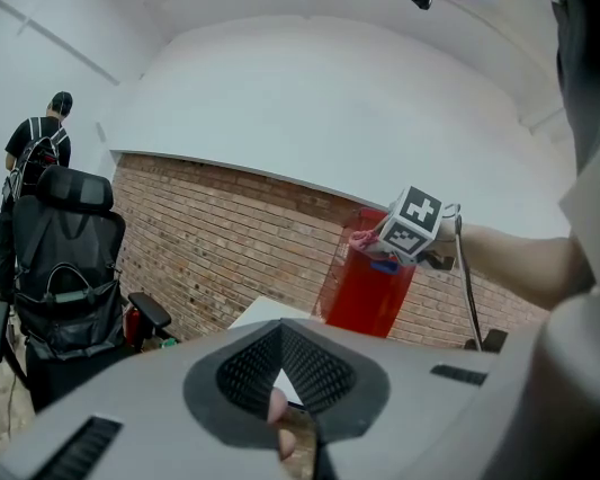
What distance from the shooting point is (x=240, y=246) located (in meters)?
1.010

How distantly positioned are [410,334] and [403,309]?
0.636ft

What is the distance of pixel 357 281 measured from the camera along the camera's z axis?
17.00 inches

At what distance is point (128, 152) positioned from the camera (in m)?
0.994

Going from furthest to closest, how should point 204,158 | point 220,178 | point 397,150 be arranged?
point 220,178
point 204,158
point 397,150

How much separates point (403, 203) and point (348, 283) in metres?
0.269

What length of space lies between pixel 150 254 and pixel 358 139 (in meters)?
1.685

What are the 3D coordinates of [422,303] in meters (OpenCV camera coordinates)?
(0.771, 0.395, 0.930)

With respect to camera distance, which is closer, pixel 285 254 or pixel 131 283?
pixel 285 254

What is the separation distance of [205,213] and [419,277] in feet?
4.682

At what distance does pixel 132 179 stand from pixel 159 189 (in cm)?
48.0

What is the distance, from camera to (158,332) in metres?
1.048

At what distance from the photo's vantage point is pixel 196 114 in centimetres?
90.9

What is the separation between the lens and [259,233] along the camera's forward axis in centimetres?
100.3

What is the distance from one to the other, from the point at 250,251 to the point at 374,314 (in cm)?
77.6

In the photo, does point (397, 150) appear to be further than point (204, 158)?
No

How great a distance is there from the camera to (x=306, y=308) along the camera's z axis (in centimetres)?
97.6

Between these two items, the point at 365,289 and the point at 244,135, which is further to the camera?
the point at 244,135

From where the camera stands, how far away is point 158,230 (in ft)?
3.496

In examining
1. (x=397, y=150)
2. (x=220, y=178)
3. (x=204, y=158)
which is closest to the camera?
(x=397, y=150)

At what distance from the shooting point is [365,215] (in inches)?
16.76

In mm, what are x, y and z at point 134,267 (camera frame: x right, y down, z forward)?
(-1443, 260, 1085)

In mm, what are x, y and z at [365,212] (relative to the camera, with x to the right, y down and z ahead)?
(168, -70, 425)
